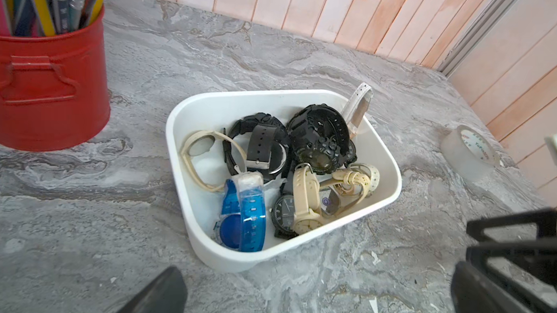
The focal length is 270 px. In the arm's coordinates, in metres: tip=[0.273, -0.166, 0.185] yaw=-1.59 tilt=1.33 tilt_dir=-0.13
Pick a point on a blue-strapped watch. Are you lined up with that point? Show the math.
Blue-strapped watch: at (242, 212)
Spot straight below the gripper: below the picture
Offset right in the picture ~ -0.018 m
Offset up in the picture ~ 0.072 m
Picture right, in the arm's axes = (cos(yaw), sin(yaw)) = (cos(-1.59), sin(-1.59)) = (-0.019, -1.000)
Picture up, in the arm's axes = (-sin(yaw), cos(yaw)) = (1.000, -0.019)
Move = offset right * picture right + offset up * picture up = -0.018 * (-0.019, -1.000) + 0.072 * (1.000, -0.019) = (0.072, 0.017) m
Target = tip + move = (0.273, -0.166) + (0.072, 0.017) = (0.345, -0.149) m
Length of the move = sqrt(0.072**2 + 0.017**2) = 0.074 m
Lined up (within 0.02 m)? 0.074 >= 0.02, so no
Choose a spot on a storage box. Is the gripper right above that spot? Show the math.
Storage box: at (231, 254)
Spot straight below the gripper: below the picture
Offset right in the picture ~ -0.018 m
Offset up in the picture ~ 0.045 m
Picture right, in the arm's axes = (cos(yaw), sin(yaw)) = (cos(-1.59), sin(-1.59)) = (-0.019, -1.000)
Picture up, in the arm's axes = (-sin(yaw), cos(yaw)) = (1.000, -0.019)
Move = offset right * picture right + offset up * picture up = -0.018 * (-0.019, -1.000) + 0.045 * (1.000, -0.019) = (0.045, 0.017) m
Target = tip + move = (0.273, -0.166) + (0.045, 0.017) = (0.318, -0.149) m
Length of the move = sqrt(0.045**2 + 0.017**2) = 0.048 m
Lined up (within 0.02 m)? 0.048 >= 0.02, so no
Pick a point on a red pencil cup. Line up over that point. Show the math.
Red pencil cup: at (30, 83)
Spot straight below the gripper: below the picture
Offset right in the picture ~ -0.182 m
Offset up in the picture ~ 0.124 m
Picture right, in the arm's axes = (cos(yaw), sin(yaw)) = (cos(-1.59), sin(-1.59)) = (-0.019, -1.000)
Picture up, in the arm's axes = (-sin(yaw), cos(yaw)) = (1.000, -0.019)
Move = offset right * picture right + offset up * picture up = -0.182 * (-0.019, -1.000) + 0.124 * (1.000, -0.019) = (0.127, 0.180) m
Target = tip + move = (0.273, -0.166) + (0.127, 0.180) = (0.400, 0.014) m
Length of the move = sqrt(0.127**2 + 0.180**2) = 0.220 m
Lined up already (within 0.02 m)? 0.220 >= 0.02, so no
